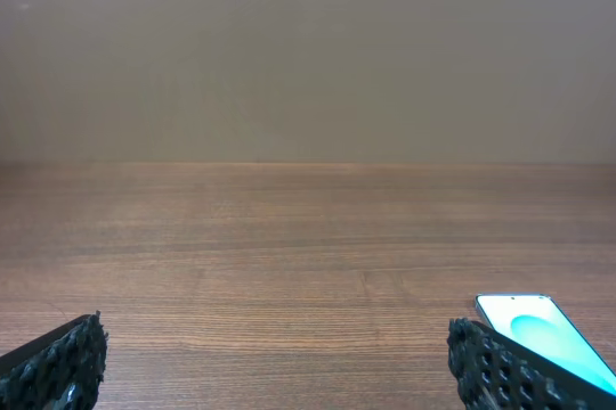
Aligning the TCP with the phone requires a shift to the right.
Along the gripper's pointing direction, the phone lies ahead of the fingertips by 17.3 cm.
